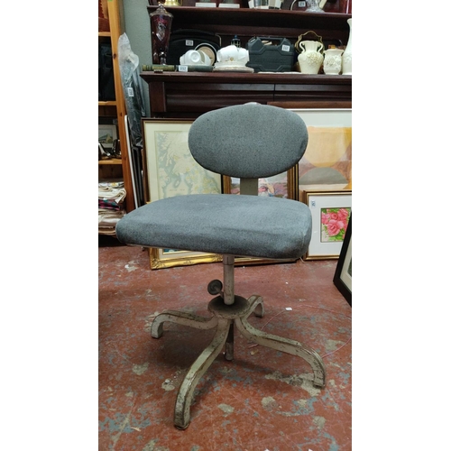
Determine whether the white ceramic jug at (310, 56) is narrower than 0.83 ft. yes
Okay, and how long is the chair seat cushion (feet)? The actual length of the chair seat cushion is close to 1.4 ft.
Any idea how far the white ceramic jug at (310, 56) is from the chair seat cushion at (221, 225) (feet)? Straight-line distance, the white ceramic jug at (310, 56) to the chair seat cushion at (221, 225): 3.5 ft.
